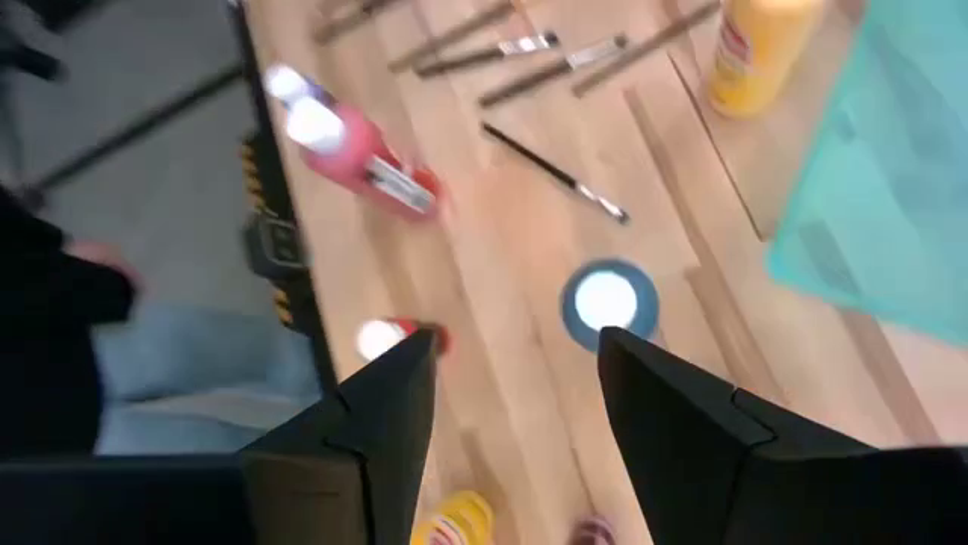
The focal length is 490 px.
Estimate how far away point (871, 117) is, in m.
0.344
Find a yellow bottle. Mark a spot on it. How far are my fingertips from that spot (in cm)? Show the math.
Where the fingertips would meet: at (528, 355), depth ≈ 10.9 cm
Yellow bottle: at (767, 24), depth ≈ 26.0 cm
Forward = object depth - fingertip depth = 26.0 - 10.9 = 15.1 cm
Right of the fingertips ≈ 14.3 cm
Down from the fingertips ≈ -15.0 cm
Total distance = √(forward² + right² + down²) = √(15.1² + 14.3² + (-15.0)²) = 25.6 cm
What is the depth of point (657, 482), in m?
0.081
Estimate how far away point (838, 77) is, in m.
0.354
